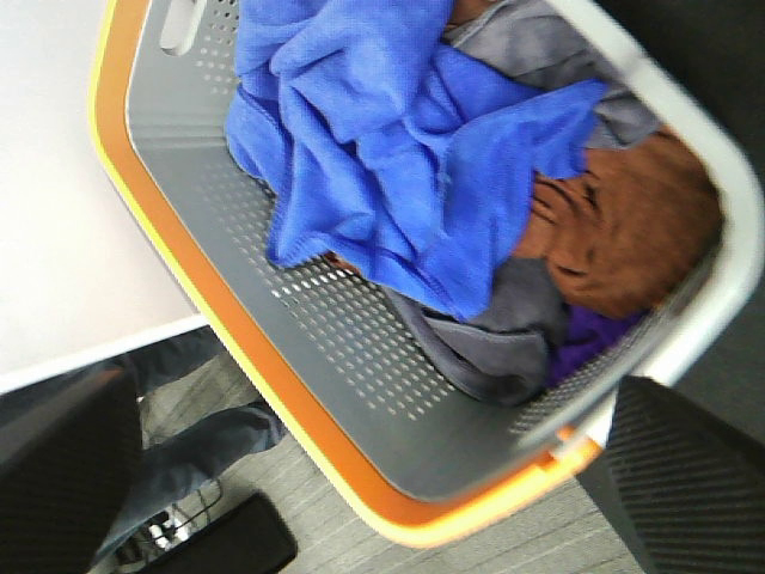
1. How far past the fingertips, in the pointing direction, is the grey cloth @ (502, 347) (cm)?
24.4 centimeters
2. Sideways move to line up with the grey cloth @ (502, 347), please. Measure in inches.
Right: 3.3 inches
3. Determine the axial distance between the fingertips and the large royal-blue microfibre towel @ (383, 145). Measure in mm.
314 millimeters
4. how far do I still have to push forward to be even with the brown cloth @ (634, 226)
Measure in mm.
244 millimeters
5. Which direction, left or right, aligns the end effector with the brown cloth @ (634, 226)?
Right
